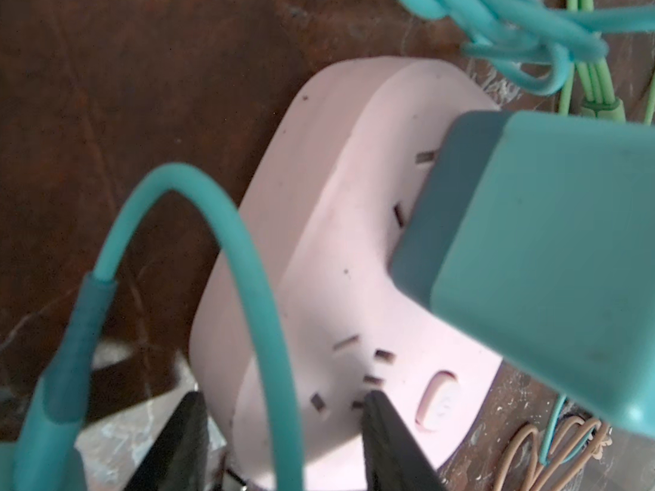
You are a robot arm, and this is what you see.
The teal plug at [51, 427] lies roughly 4.8 cm from the fingertips.
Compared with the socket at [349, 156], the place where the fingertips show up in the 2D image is lower.
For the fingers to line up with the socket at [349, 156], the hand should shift 1.3 cm right.
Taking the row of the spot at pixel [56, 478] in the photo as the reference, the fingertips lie above it.
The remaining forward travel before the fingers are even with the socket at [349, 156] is 1.0 cm.
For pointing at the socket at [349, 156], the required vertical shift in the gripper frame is up.
